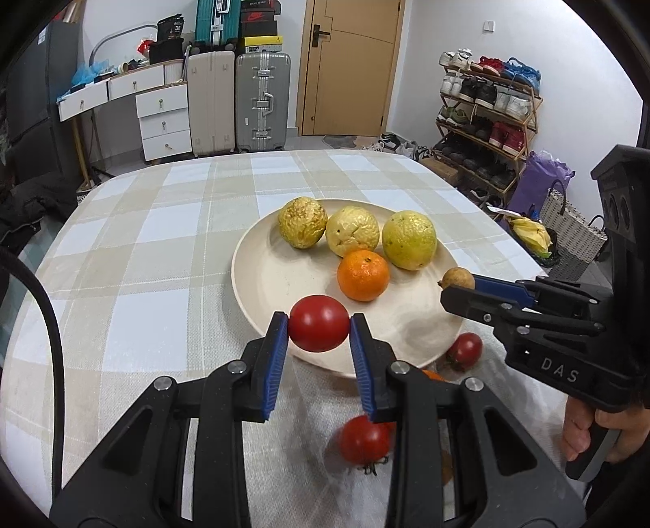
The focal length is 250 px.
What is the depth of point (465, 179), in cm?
173.9
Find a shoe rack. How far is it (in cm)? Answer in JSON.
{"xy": [520, 165], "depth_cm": 131.7}
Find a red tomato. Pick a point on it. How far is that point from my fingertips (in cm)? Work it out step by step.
Where the fingertips would meet: pixel (318, 319), depth ~ 13.1 cm
Red tomato: pixel (319, 321), depth ~ 10.3 cm
Forward = object depth - fingertip depth = 10.3 - 13.1 = -2.8 cm
Right of the fingertips ~ 0.1 cm
Down from the fingertips ~ -0.6 cm
Total distance = sqrt(forward**2 + right**2 + down**2) = sqrt((-2.8)**2 + 0.1**2 + (-0.6)**2) = 2.9 cm
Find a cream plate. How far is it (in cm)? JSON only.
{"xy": [271, 275], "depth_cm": 25.9}
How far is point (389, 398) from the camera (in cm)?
6.5
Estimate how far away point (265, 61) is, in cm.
142.4
